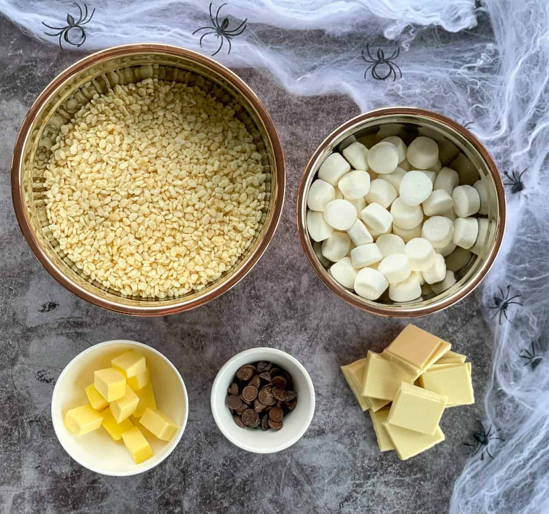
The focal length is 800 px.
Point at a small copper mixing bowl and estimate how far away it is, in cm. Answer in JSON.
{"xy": [97, 83], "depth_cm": 61.9}
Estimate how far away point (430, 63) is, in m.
0.701
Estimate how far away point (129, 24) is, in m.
0.687
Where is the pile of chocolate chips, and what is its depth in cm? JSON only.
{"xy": [261, 396], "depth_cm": 66.2}
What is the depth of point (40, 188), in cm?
62.2
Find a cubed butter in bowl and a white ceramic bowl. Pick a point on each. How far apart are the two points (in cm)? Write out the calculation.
Cubed butter in bowl: pixel (121, 415), depth ≈ 63.2 cm
White ceramic bowl: pixel (99, 439), depth ≈ 66.1 cm
Offset in the image plane ≈ 3.5 cm
Depth offset = 66.1 − 63.2 = 2.9 cm
Straight-line distance = √(offset in the image plane² + depth offset²) = √(3.5² + 2.9²) = 4.5 cm
